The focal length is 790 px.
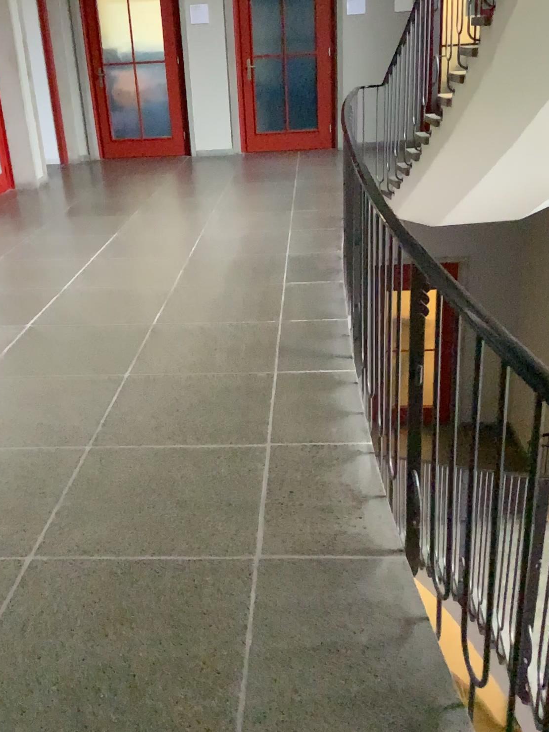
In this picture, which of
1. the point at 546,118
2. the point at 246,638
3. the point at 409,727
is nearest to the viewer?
the point at 409,727

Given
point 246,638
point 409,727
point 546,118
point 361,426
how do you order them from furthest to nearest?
point 546,118
point 361,426
point 246,638
point 409,727

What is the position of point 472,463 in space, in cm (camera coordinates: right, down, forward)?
(46, 23, 185)

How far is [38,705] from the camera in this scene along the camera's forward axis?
184 cm

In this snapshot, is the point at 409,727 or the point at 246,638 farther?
the point at 246,638

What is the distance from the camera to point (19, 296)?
467 centimetres

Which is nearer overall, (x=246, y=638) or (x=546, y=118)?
(x=246, y=638)

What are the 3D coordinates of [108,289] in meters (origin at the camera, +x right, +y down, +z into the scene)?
(-1.00, -0.46, 4.74)

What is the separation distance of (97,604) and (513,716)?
3.66 feet

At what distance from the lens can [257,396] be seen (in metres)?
3.35

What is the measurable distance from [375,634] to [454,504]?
401 mm

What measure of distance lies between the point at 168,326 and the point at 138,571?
79.5 inches

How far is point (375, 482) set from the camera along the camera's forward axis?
8.83ft

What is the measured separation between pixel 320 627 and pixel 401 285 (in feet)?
3.32

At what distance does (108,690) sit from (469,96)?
3.86 meters

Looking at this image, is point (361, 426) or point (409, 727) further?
point (361, 426)

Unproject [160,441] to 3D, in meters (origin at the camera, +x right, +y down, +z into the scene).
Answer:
(-0.44, 0.29, 3.01)

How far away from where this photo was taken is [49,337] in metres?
4.05

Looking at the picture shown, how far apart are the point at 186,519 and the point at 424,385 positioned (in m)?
0.99

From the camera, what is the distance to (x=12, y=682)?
6.26 ft

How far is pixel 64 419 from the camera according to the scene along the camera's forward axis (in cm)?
320

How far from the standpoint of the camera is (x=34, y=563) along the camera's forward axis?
233cm

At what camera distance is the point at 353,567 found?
2.29 metres
